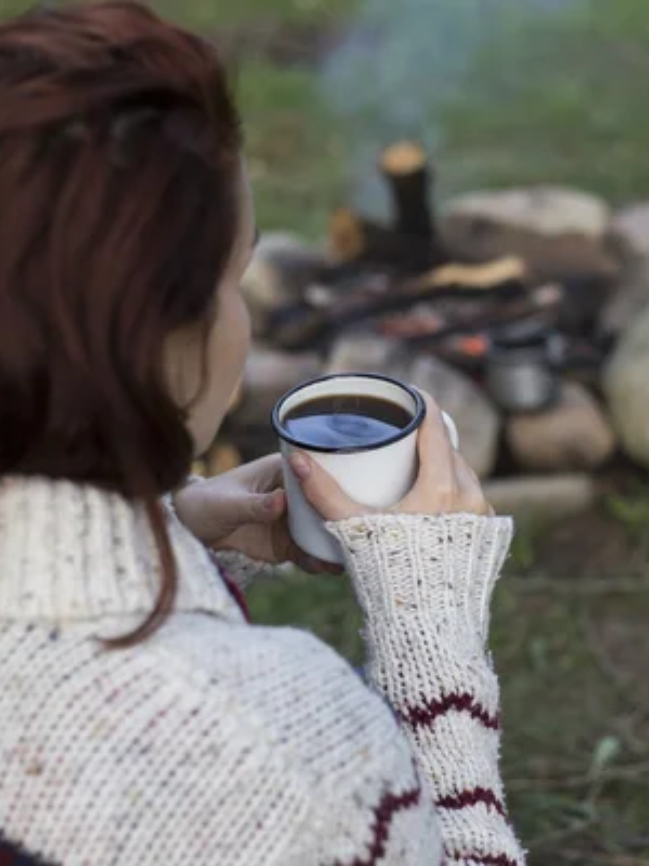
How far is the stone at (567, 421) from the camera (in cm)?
386.7
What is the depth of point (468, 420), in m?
3.816
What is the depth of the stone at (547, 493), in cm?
380.9
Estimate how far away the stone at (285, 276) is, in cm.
437.1
